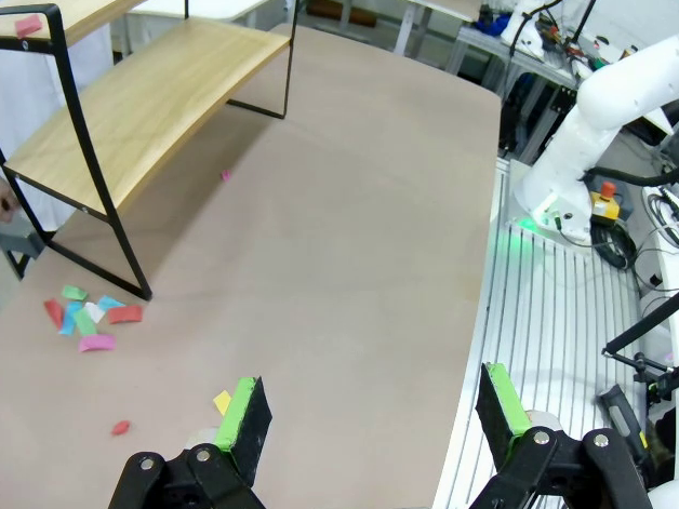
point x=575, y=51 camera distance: 170.5 cm
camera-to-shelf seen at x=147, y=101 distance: 41.1 cm
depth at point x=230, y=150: 61.0 cm
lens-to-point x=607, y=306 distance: 74.8 cm
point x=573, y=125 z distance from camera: 67.9 cm
